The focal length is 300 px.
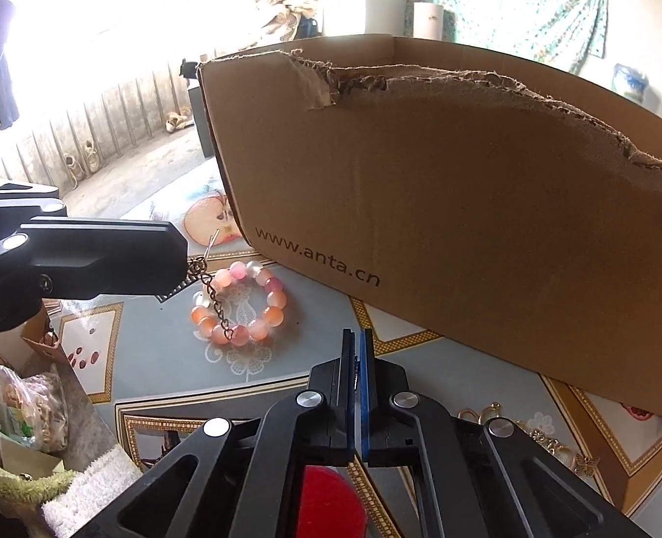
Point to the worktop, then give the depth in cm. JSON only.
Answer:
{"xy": [167, 362], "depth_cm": 13.4}

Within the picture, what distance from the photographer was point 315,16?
1.464m

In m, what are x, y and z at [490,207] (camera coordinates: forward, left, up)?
(0.088, -0.052, 0.020)

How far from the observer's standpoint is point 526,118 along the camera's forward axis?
0.201ft

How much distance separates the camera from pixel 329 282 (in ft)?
0.539

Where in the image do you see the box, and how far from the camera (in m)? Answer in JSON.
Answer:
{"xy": [475, 220], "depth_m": 0.094}

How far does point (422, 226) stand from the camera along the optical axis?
10.9 centimetres

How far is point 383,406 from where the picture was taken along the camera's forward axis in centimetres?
7.6

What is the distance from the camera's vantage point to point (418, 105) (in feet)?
0.256

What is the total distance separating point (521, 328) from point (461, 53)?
241 mm

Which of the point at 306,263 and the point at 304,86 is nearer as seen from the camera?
the point at 304,86

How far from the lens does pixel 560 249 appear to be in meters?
0.079

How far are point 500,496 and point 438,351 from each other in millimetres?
95

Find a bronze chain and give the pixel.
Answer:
(214, 296)

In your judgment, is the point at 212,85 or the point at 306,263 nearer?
the point at 212,85

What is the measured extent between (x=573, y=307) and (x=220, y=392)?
153 millimetres

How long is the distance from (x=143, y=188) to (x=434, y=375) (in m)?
1.566

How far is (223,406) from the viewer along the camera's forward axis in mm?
119

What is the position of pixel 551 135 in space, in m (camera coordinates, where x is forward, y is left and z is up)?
(0.060, -0.059, 0.037)

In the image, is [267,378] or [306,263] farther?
[306,263]

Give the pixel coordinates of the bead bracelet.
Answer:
[241,303]
